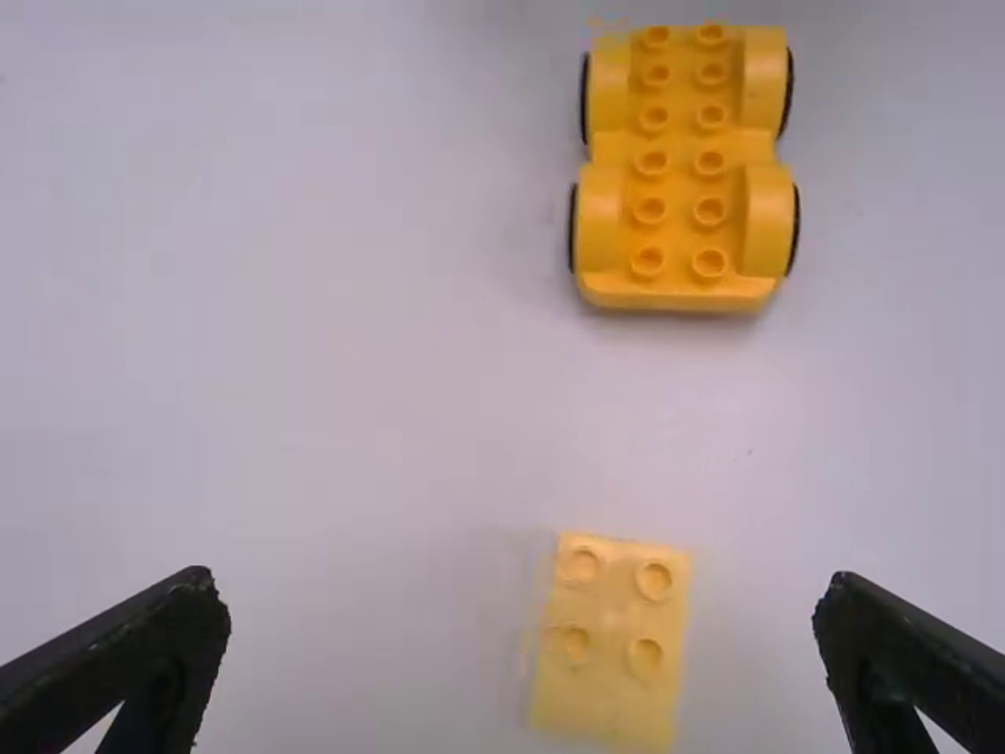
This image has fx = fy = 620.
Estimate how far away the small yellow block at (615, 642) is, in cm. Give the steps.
Real size ~ 3.1 cm
Edges: (542, 632), (680, 652)
Size in pixels = sqrt((680 - 542)**2 + (652 - 632)**2) = 139 px
Distance = focal length * real size / size in pixels = 620 * 3.1 / 139 = 13.8 cm
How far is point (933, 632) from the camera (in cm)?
7.2
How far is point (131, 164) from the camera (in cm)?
23.6
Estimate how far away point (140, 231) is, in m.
0.224
